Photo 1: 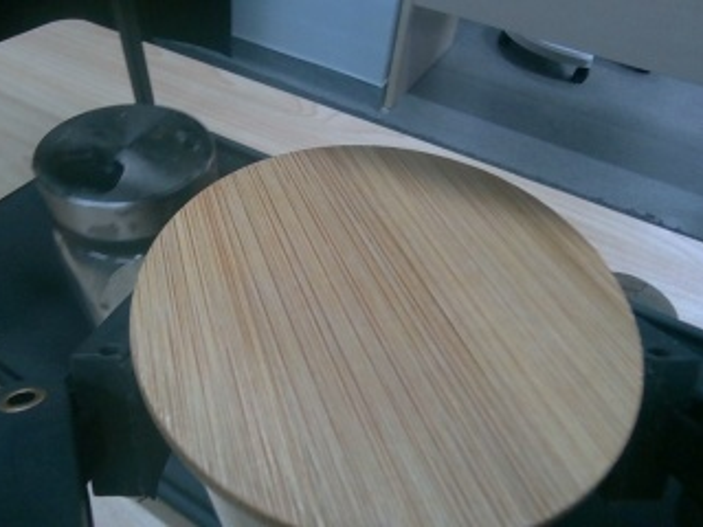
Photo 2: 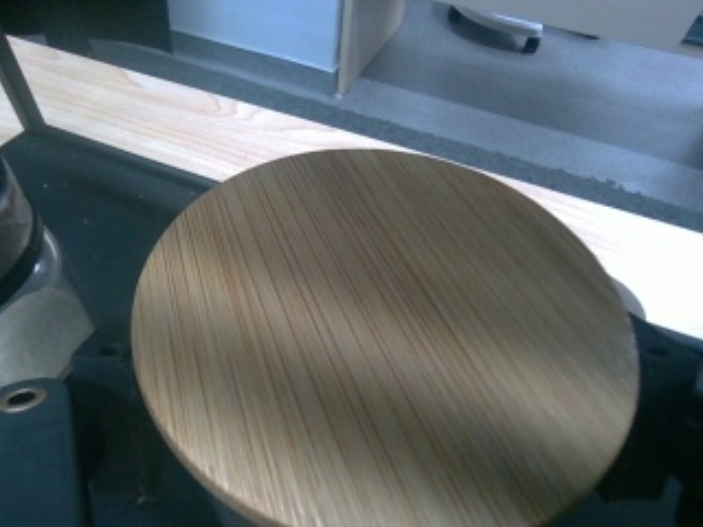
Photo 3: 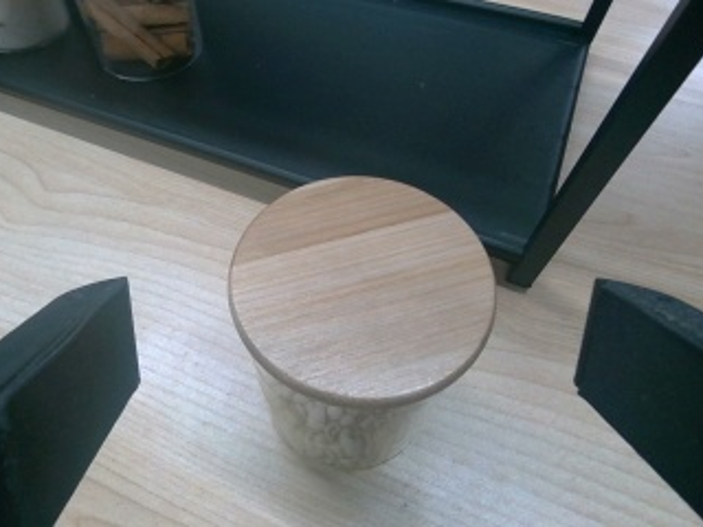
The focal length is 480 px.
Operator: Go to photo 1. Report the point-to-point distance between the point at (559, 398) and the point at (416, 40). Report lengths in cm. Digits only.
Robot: 170.5
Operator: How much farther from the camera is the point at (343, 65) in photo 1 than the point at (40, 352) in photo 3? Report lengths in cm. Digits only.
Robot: 148.3
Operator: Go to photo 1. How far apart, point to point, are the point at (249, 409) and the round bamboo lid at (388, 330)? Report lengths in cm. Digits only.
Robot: 2.3
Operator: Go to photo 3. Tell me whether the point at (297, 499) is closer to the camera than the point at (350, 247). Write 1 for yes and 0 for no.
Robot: 0
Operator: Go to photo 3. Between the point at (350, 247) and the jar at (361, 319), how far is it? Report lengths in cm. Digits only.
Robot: 2.0
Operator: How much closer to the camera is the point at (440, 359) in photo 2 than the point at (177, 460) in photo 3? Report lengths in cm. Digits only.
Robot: 10.0
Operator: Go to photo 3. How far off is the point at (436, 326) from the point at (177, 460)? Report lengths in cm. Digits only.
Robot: 11.5
